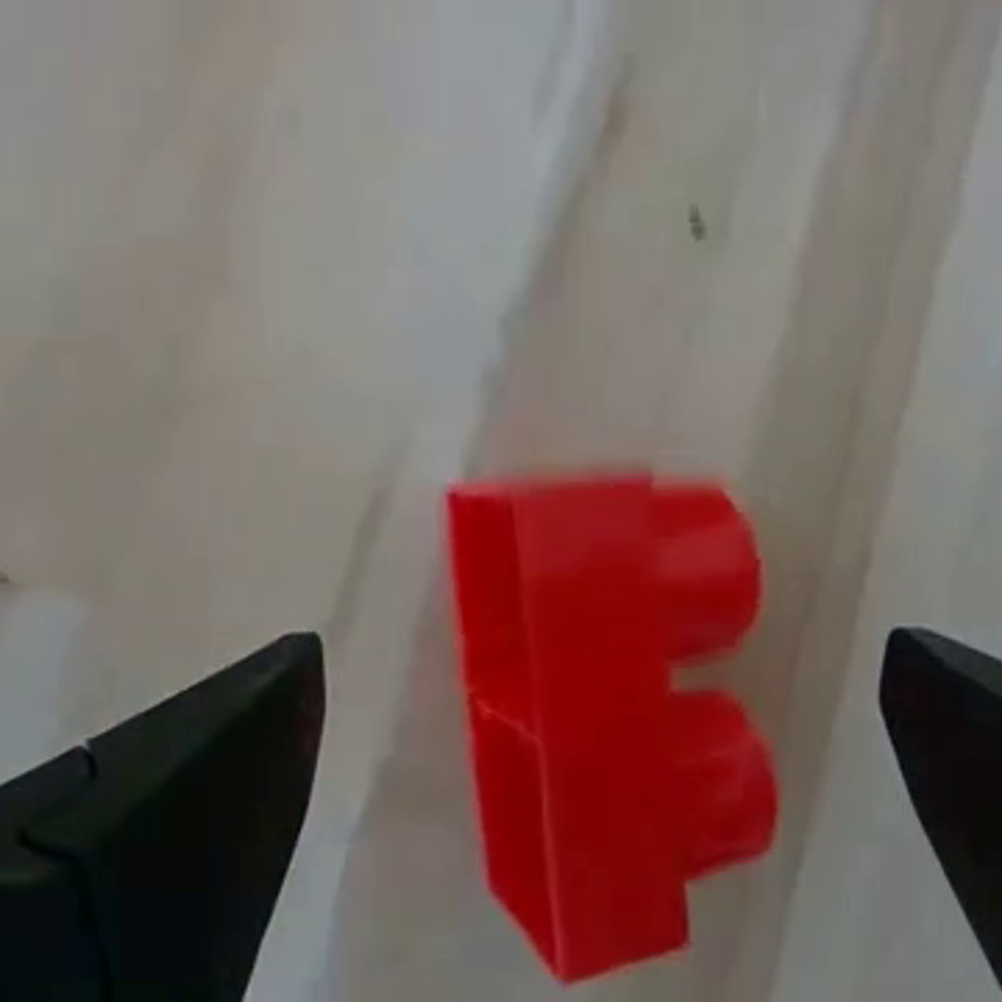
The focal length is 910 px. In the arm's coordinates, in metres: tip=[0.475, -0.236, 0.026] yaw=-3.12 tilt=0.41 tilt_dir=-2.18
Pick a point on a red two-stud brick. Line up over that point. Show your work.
Red two-stud brick: at (608, 711)
Where the gripper would land: (608, 664)
Gap right in the image ≈ 0.000 m
Gap up in the image ≈ -0.006 m
Image right, in the arm's axes = (cos(yaw), sin(yaw)) = (cos(-3.12), sin(-3.12)) = (-1.000, -0.022)
Image up, in the arm's axes = (-sin(yaw), cos(yaw)) = (0.022, -1.000)
Move = gap right * image right + gap up * image up = 0.000 * (-1.000, -0.022) + (-0.006) * (0.022, -1.000) = (0.000, 0.006) m
Goal = tip + move = (0.475, -0.236) + (0.000, 0.006) = (0.475, -0.230) m
Length of the move = sqrt(0.000^2 + 0.006^2) = 0.006 m
Lined up to begin with (within 0.02 m)? 0.006 < 0.02, so yes
